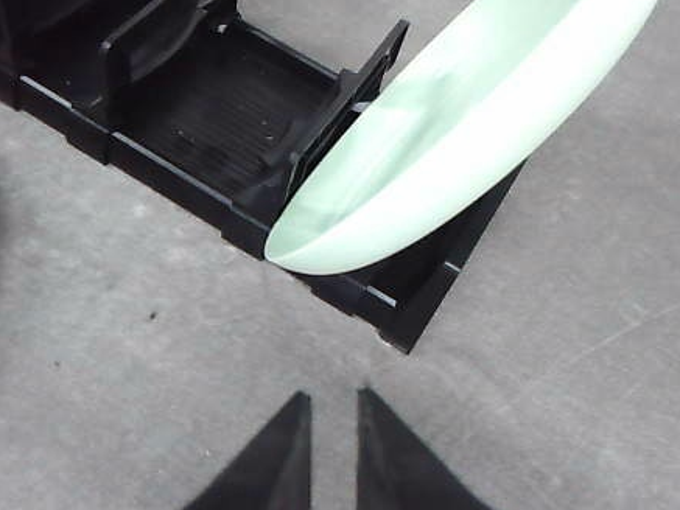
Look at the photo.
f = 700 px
<question>Depth reading at the point at (629, 377) in cm?</question>
<answer>34.1</answer>
<question>what depth is the rack at pixel (213, 109) at
Measure in cm.</question>
<answer>37.1</answer>
<question>Which of these is closer to the viewer: the point at (148, 506) or the point at (635, 14)?</question>
<answer>point at (635, 14)</answer>
<question>Depth-wise, the point at (534, 429) or the point at (607, 100): which comes first?</question>
<answer>point at (534, 429)</answer>
<question>Depth reading at the point at (638, 181) in cm?</question>
<answer>40.6</answer>
